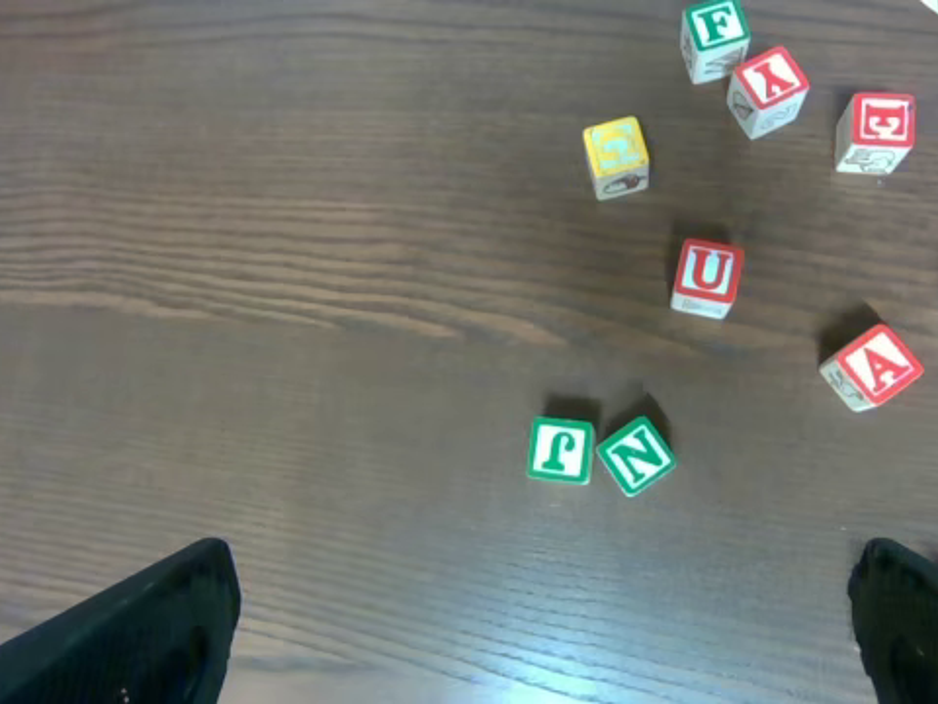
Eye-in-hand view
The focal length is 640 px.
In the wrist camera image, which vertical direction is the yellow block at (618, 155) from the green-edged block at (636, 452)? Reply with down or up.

Up

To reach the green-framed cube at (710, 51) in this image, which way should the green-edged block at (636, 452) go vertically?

Up

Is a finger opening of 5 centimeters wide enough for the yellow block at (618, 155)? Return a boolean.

True

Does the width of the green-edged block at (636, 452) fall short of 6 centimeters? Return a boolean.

True

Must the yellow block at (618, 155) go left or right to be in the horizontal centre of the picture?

Left

